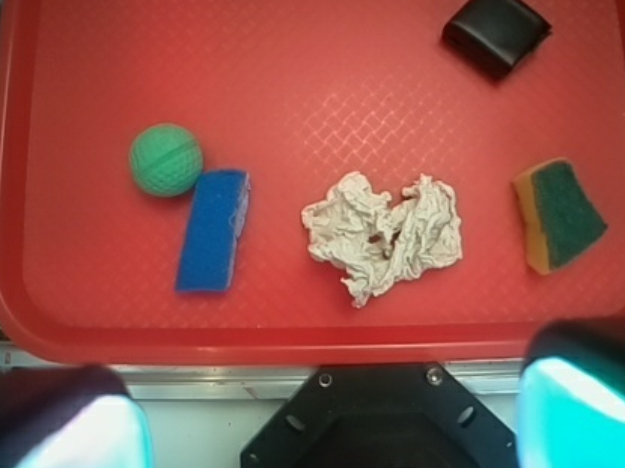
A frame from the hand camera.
Q: A person stands across from the camera looking straight at it. To that person, is the black block @ 496,27 on the left or right side of the green ball?
Options: right | left
A: left
Q: Once the image is turned upside down by a half-turn rotation, is the black block @ 496,27 on the left or right of the blue sponge?
Options: right | left
A: left
Q: Turning the photo upside down by flipping it top to bottom, on which side would the blue sponge appear, left or right?
Options: left | right
A: left
